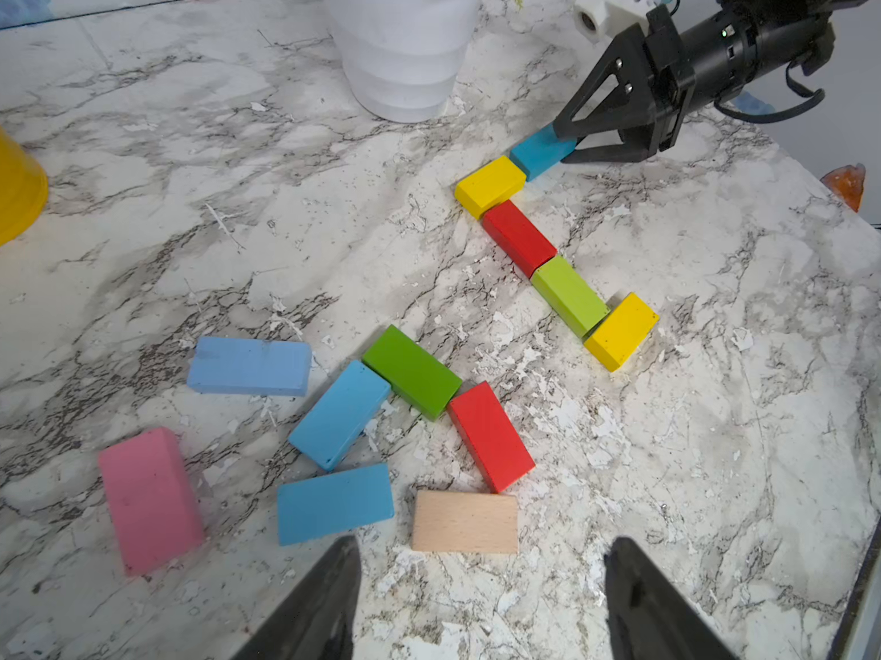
[INFO] lens-to-tan block distance: 21.6 centimeters.
